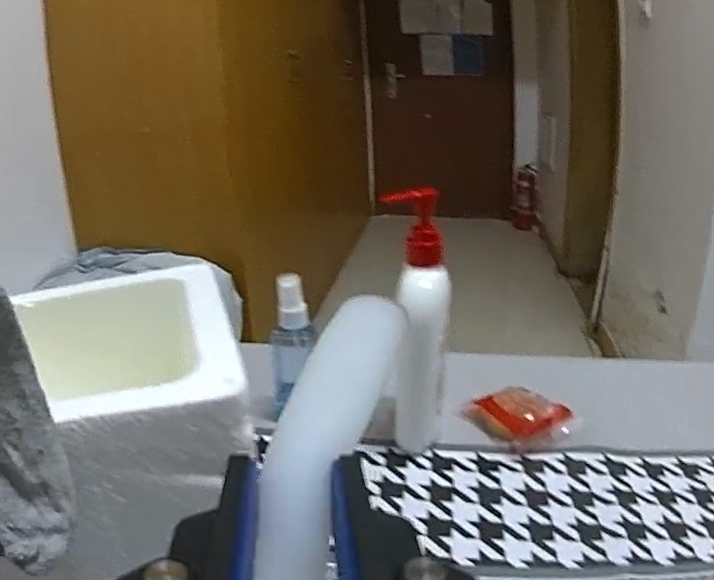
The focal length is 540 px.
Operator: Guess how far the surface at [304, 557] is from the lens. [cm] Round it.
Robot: 11 cm
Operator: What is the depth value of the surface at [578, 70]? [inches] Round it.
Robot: 95 in
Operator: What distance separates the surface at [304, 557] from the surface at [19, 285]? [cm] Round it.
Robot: 154 cm
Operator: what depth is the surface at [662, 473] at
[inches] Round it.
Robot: 14 in
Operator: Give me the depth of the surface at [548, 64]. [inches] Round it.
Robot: 120 in
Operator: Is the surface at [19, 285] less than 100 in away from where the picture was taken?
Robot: yes
